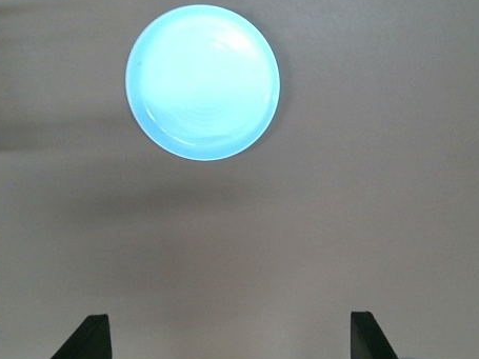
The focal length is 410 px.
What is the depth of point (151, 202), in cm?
54.8
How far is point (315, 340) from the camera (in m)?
0.62
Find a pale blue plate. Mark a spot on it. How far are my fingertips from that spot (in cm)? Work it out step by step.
Where the fingertips would meet: at (230, 320), depth ≈ 16.4 cm
Pale blue plate: at (202, 70), depth ≈ 50.1 cm
Forward = object depth - fingertip depth = 50.1 - 16.4 = 33.7 cm
Right of the fingertips ≈ -5.7 cm
Down from the fingertips ≈ -18.6 cm
Straight-line distance = √(forward² + right² + down²) = √(33.7² + (-5.7)² + (-18.6)²) = 38.9 cm
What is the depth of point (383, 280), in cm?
59.2
